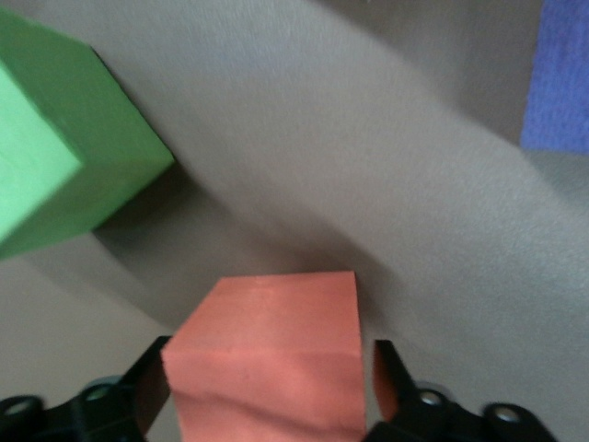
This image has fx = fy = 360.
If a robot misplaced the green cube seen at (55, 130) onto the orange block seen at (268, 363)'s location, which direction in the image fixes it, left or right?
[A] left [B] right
[A]

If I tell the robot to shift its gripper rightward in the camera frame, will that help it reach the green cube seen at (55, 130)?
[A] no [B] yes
[A]

